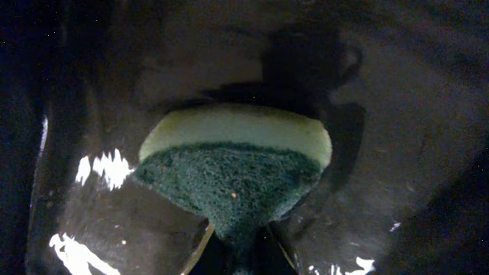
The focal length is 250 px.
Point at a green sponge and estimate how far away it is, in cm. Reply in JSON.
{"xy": [234, 157], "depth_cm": 7.0}
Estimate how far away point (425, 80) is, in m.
0.075
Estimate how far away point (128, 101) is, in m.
0.093
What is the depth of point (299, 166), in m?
0.071
